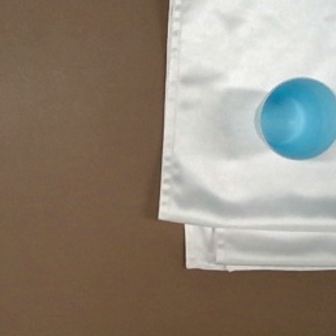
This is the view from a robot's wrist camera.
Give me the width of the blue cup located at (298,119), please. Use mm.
75
